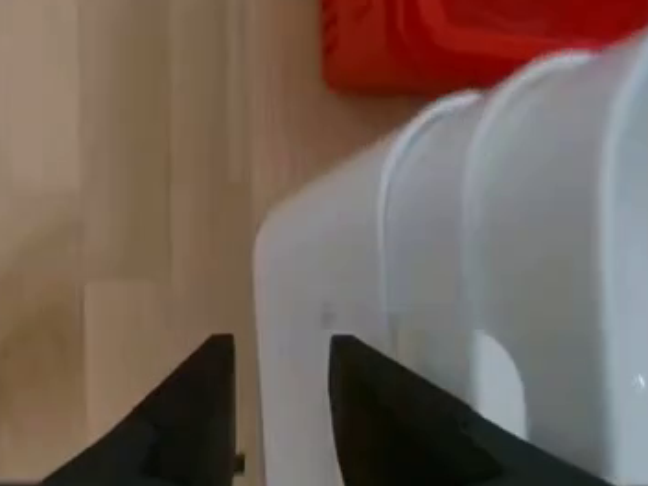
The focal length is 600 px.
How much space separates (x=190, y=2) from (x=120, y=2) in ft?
0.13

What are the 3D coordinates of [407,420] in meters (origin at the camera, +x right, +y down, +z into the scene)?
(0.010, 0.022, 0.076)

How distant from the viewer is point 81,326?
0.29 metres

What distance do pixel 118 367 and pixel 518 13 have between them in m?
0.31

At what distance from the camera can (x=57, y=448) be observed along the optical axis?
28.2 cm

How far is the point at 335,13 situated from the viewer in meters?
0.34

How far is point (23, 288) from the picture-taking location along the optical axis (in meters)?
0.28

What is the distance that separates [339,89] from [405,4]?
0.09 m

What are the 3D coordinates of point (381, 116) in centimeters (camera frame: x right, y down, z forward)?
(3.3, -7.5, 37.5)

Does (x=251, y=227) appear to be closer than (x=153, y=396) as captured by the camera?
No

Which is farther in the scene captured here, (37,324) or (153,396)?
(37,324)

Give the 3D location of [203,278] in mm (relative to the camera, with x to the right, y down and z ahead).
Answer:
(-66, 20, 323)

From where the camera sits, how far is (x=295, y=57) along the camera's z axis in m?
0.35

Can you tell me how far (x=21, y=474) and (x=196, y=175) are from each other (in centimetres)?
18.0

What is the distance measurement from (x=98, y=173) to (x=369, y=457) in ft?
0.84

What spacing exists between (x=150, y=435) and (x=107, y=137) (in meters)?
0.27

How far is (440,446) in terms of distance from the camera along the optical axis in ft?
0.23

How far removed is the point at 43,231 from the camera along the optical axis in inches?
11.20

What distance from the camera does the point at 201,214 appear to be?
1.062 feet

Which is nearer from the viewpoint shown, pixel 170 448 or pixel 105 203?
pixel 170 448

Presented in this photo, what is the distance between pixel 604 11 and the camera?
0.40 metres
